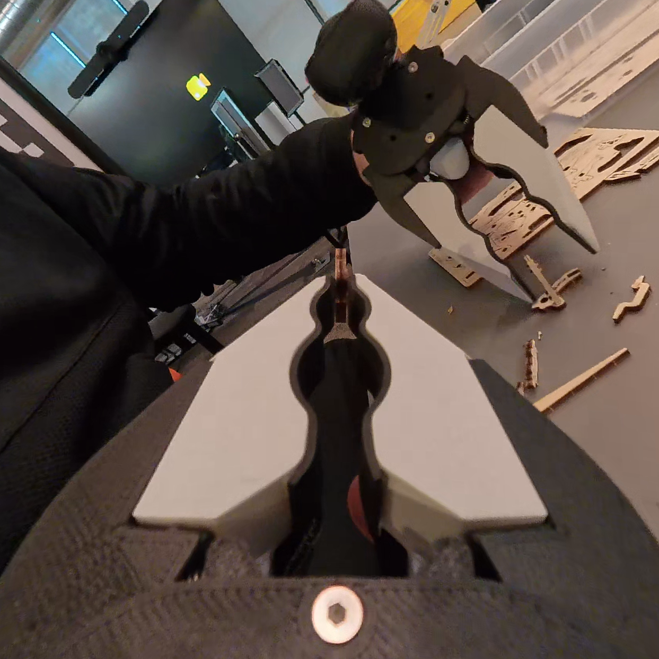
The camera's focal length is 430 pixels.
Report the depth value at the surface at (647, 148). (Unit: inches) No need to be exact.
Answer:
11 inches
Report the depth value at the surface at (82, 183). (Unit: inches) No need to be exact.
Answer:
15 inches
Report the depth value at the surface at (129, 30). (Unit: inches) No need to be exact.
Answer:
119 inches
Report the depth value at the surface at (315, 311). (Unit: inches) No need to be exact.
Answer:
4 inches
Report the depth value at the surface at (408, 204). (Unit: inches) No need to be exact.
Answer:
11 inches
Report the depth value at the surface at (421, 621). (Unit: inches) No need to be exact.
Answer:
2 inches
